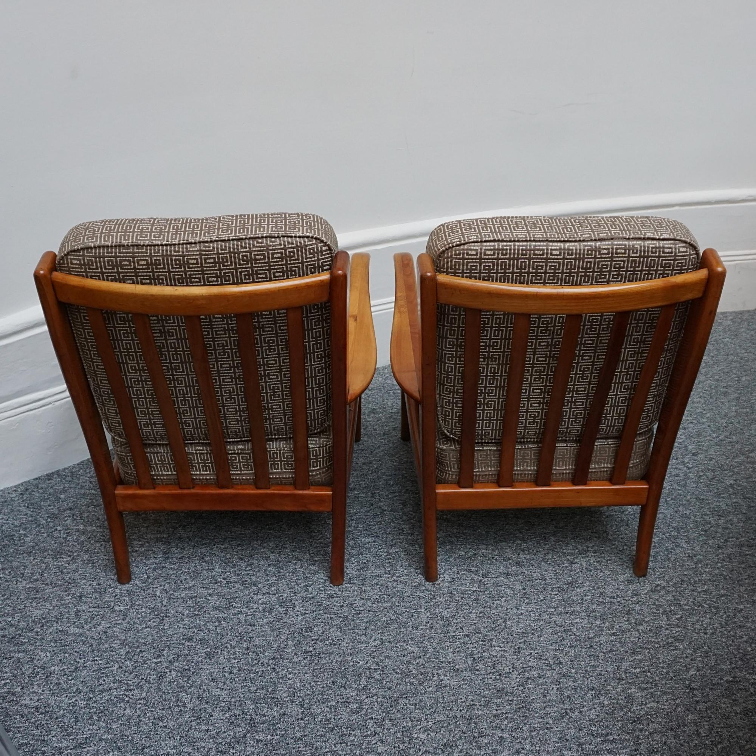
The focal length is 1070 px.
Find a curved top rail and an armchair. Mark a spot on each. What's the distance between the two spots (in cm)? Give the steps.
Curved top rail: pixel (192, 295), depth ≈ 201.9 cm
Armchair: pixel (212, 361), depth ≈ 216.5 cm
Difference in the image plane ≈ 12.3 cm
Depth difference = 216.5 − 201.9 = 14.6 cm
Total distance = √(difference in the image plane² + depth difference²) = √(12.3² + 14.6²) = 19.1 cm
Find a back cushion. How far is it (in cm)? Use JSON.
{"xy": [206, 267], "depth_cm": 203.1}
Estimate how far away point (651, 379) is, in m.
2.182
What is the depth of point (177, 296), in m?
2.018
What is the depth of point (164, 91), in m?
2.730
